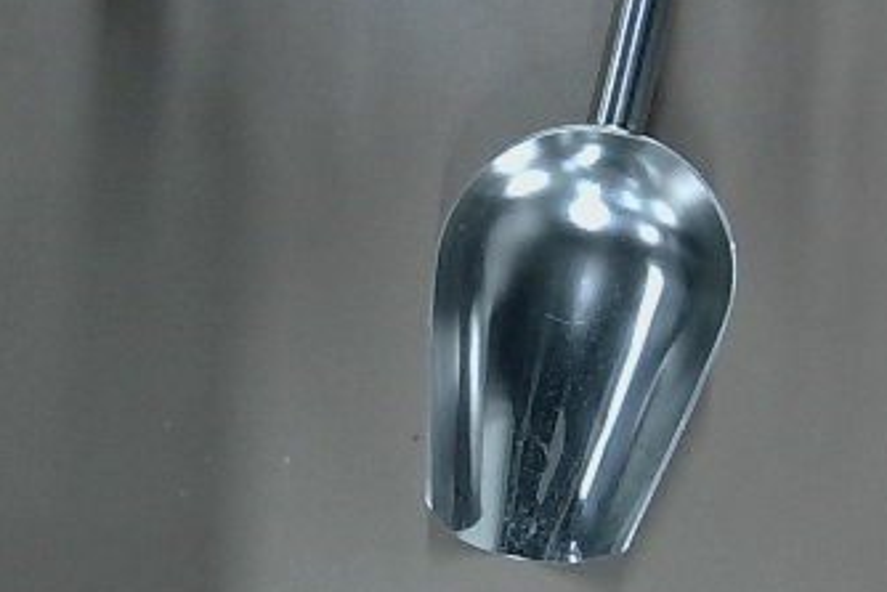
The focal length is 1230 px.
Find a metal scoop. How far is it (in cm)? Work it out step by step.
Position in the image: (585, 264)
Edges: (474, 178), (717, 208)
Size in the image = √((717 - 474)² + (208 - 178)²) = 245 px
Actual size ≈ 7.9 cm
Distance from the camera = focal length × actual size / size in the image = 1230 × 7.9 / 245 = 39.7 cm
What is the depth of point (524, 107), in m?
0.439
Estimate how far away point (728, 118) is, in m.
0.442
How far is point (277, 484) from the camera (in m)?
0.432
